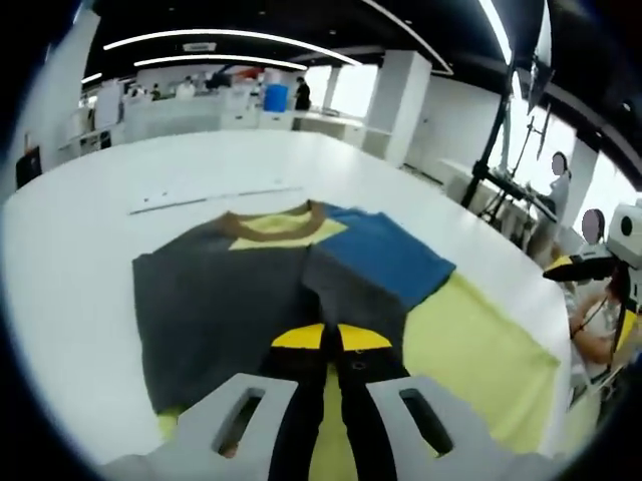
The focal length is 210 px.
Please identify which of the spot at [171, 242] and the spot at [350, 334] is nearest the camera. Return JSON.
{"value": "spot at [350, 334]"}

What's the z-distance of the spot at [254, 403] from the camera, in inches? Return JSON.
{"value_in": 2.0}

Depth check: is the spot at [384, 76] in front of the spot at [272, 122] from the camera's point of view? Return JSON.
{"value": false}

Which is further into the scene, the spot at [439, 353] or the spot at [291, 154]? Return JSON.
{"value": "spot at [291, 154]"}

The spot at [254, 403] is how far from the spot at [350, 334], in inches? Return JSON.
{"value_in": 2.3}

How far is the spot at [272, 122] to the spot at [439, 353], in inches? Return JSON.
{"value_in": 91.9}

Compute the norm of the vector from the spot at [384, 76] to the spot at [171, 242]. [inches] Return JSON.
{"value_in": 186.9}

